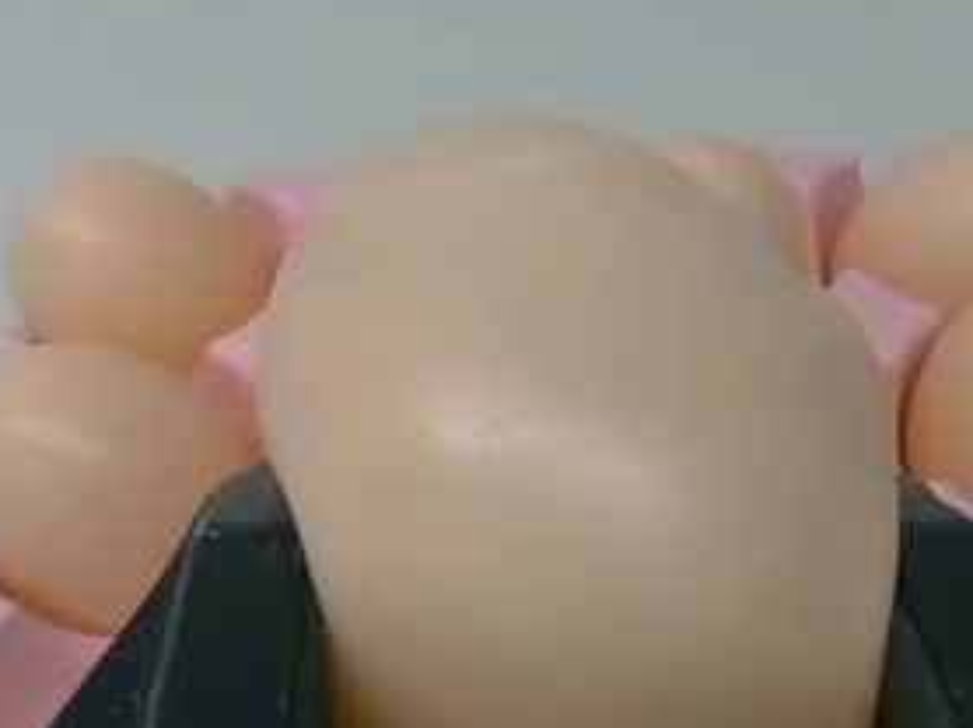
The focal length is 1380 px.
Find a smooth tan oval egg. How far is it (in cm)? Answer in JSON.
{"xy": [575, 428], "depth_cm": 7.2}
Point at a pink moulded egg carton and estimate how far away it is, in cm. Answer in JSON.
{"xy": [1, 670], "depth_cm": 17.6}
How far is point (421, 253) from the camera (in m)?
0.081
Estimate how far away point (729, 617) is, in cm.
7.0
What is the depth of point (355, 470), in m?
0.076
